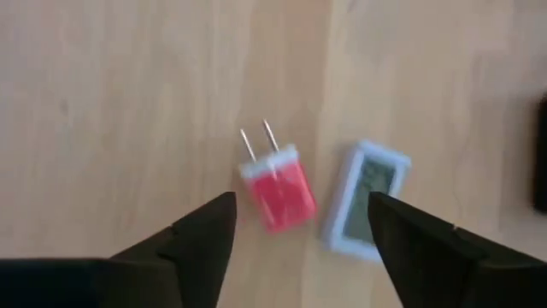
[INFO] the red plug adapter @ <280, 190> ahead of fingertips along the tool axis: 18 millimeters
